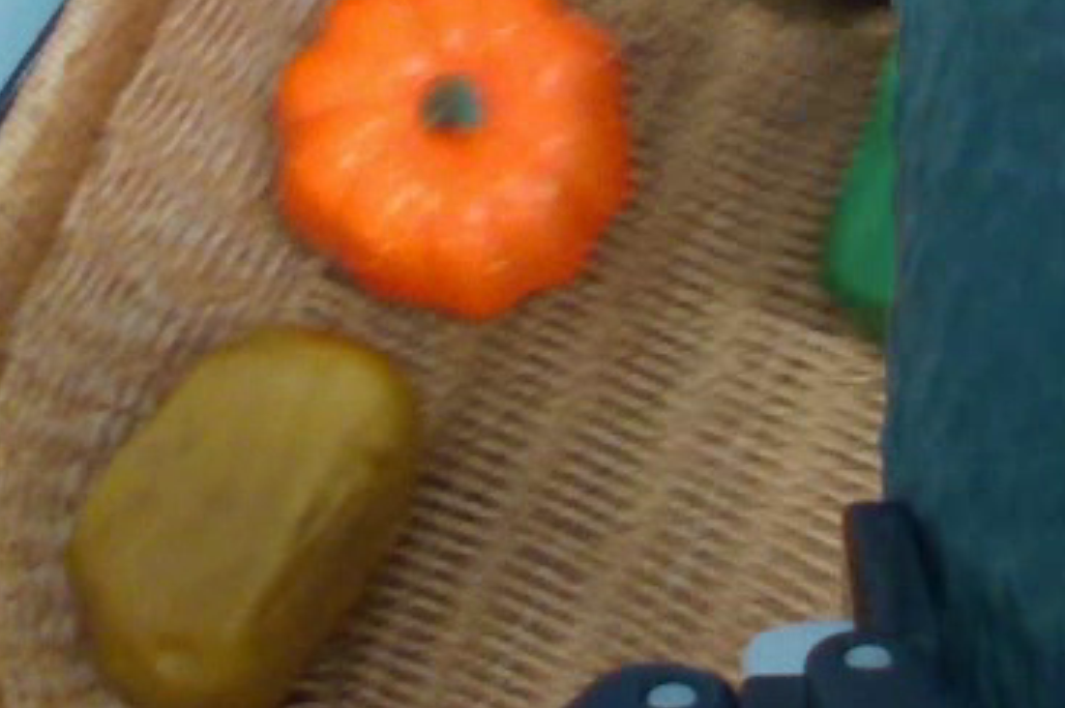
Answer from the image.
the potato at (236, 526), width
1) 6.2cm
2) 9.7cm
1
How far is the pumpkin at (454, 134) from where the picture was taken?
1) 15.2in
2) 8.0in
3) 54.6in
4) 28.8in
1
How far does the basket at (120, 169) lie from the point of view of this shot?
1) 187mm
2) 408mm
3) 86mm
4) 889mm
2
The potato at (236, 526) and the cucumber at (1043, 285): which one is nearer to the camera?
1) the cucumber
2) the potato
1
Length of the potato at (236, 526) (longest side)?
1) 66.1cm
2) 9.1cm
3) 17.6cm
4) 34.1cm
2
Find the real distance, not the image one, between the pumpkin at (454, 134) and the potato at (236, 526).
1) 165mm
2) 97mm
2
